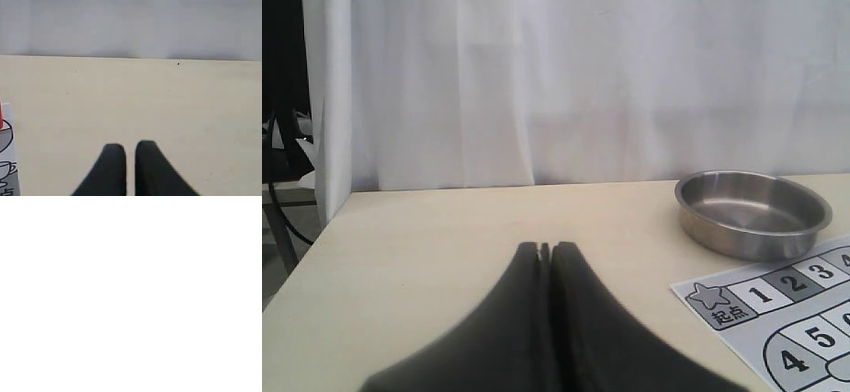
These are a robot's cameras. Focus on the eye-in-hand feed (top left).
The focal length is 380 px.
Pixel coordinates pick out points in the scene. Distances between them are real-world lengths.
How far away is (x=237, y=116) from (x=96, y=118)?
0.651ft

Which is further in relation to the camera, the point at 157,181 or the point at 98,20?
the point at 98,20

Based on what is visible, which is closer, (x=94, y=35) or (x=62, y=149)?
(x=62, y=149)

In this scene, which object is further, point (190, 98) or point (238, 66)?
point (238, 66)

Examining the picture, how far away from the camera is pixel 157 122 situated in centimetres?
53.0

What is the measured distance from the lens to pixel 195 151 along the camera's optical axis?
480mm

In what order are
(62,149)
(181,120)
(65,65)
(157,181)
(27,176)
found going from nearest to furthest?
(157,181) < (27,176) < (62,149) < (181,120) < (65,65)

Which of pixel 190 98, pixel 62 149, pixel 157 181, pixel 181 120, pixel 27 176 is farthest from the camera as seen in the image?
pixel 190 98

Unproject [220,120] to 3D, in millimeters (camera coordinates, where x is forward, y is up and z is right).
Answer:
(544, -31, 123)

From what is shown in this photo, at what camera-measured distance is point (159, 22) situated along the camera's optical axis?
2.260ft

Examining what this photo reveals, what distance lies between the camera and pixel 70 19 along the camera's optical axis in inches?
26.86

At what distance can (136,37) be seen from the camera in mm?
702

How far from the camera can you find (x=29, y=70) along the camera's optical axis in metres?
0.659

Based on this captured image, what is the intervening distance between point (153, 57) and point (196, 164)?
30.9 cm

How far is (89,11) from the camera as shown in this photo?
676mm

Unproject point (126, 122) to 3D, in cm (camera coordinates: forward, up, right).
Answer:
(52.9, -3.3, -0.5)

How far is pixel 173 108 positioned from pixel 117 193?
0.484m

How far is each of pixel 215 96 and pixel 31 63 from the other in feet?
1.061

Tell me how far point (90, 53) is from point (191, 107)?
0.790ft

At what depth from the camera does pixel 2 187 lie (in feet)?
1.349

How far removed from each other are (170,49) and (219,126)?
23.1cm

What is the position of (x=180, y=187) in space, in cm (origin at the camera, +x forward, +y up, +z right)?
(8.7, -2.0, 1.1)

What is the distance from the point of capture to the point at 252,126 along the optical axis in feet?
1.751
